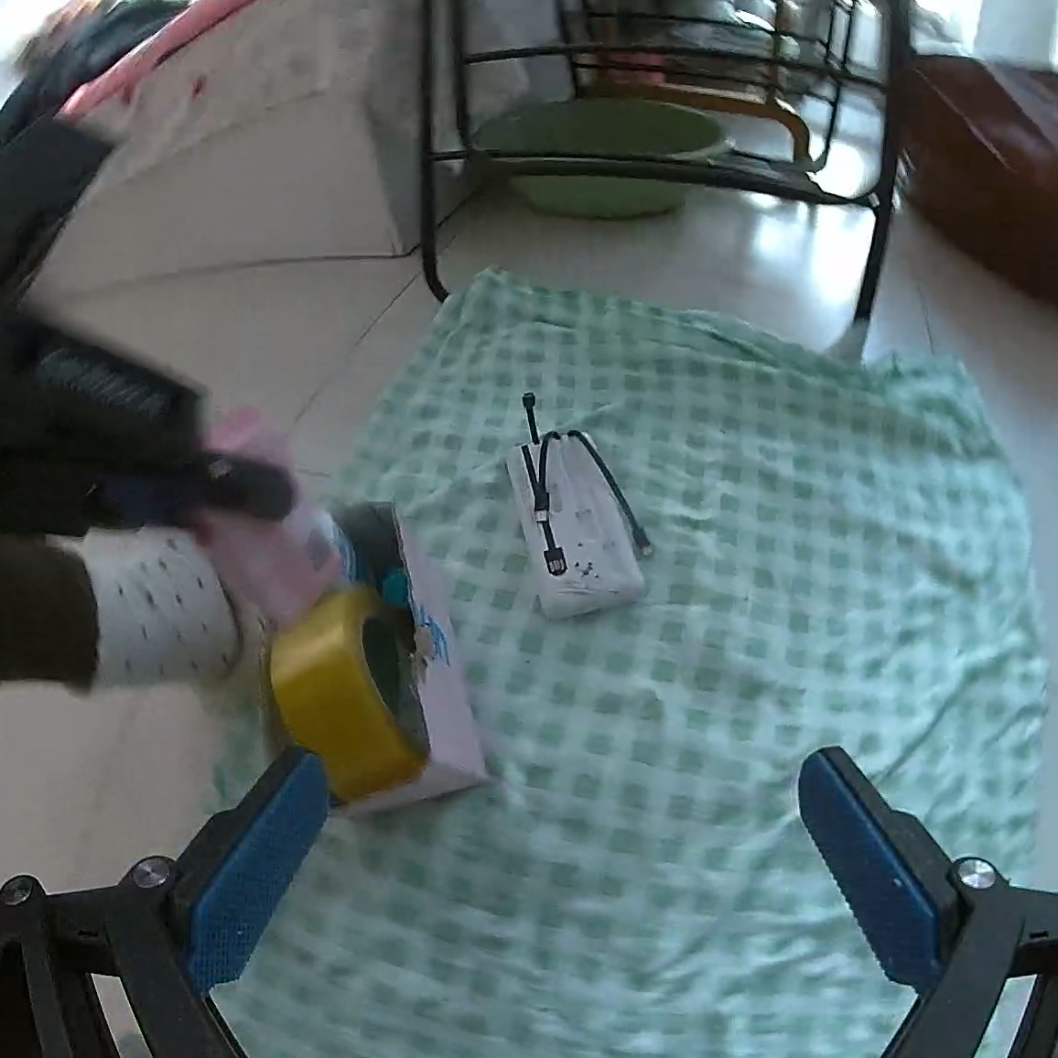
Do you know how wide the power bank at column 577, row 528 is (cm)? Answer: 7.9cm
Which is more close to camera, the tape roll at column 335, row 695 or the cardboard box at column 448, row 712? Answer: The tape roll
